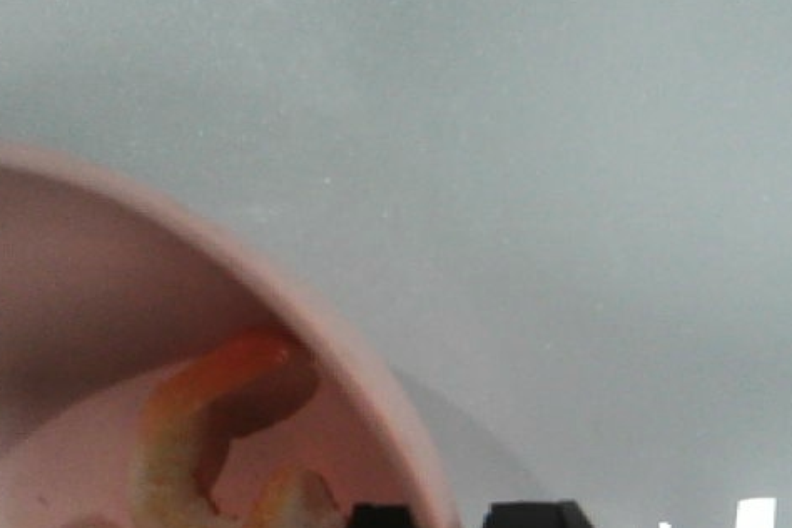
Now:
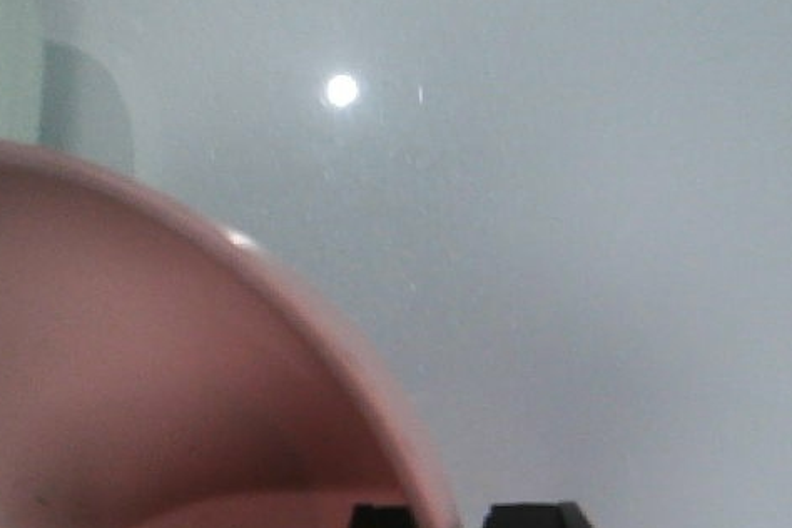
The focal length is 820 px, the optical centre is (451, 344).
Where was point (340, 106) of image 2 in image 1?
out of view
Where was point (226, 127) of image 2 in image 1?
out of view
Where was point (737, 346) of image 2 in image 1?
[768, 9]
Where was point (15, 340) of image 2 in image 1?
out of view
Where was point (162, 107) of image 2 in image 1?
out of view
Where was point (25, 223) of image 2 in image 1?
out of view
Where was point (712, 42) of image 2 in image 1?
out of view
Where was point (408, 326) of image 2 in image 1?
[198, 5]
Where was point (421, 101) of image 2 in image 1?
out of view
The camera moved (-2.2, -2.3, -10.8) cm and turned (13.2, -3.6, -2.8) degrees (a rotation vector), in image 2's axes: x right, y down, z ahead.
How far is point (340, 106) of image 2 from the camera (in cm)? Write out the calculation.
Same point in image 1: out of view, so can't triangulate
Depth by eye ~ 30.3 cm
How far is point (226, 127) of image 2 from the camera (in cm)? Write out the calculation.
Same point in image 1: out of view, so can't triangulate
Depth by eye ~ 30.9 cm
